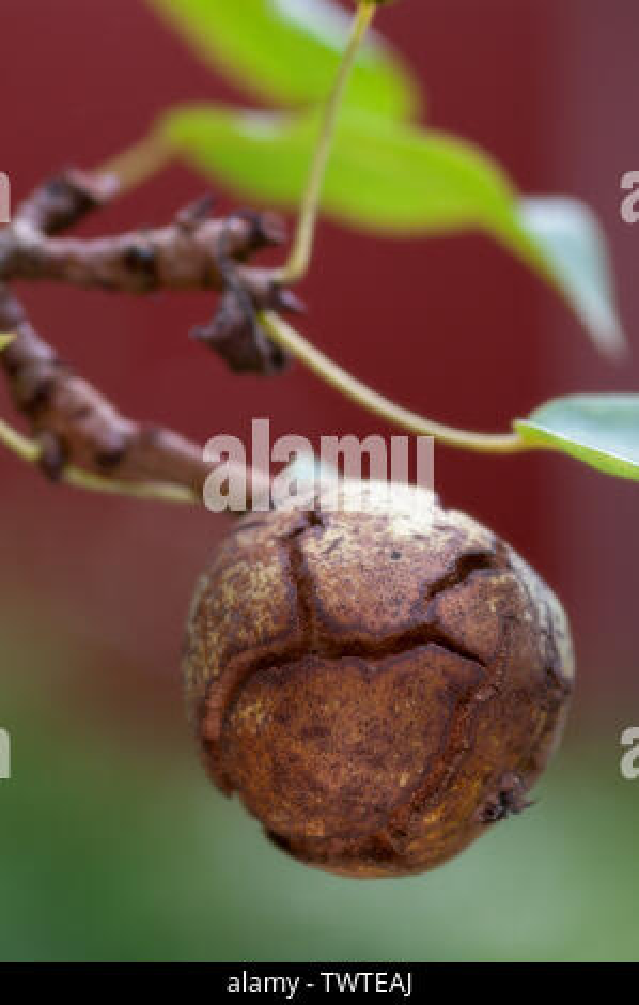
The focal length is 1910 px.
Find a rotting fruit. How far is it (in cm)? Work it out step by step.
Position in the image: (377, 676)
Opposite edges: (219, 552), (526, 805)
Span in pixels = sqrt((526 - 219)**2 + (805 - 552)**2) = 398 px
Real span ~ 4.6 cm
Distance = focal length * real span / span in pixels = 1910 * 4.6 / 398 = 22.1 cm
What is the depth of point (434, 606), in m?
0.219
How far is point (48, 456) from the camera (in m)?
0.252
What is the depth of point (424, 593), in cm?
22.0
